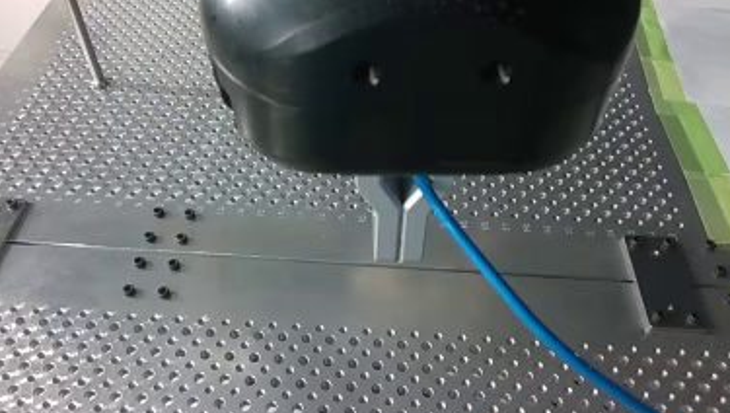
Q: Okay, the spot at pixel (612,308) versus the spot at pixel (10,154): which one's closer to the camera?
A: spot at pixel (612,308)
Q: need distance the spot at pixel (10,154) to the spot at pixel (544,236)
Give it in centimetres. Digits only.
A: 55.3
Q: depth from camera for the spot at pixel (67,127)
Give it in centimetres. Digits only.
A: 65.2
Q: Please tell me the depth of the spot at pixel (2,349) as seen from the camera. Give it in centimetres. Digits only.
A: 47.2
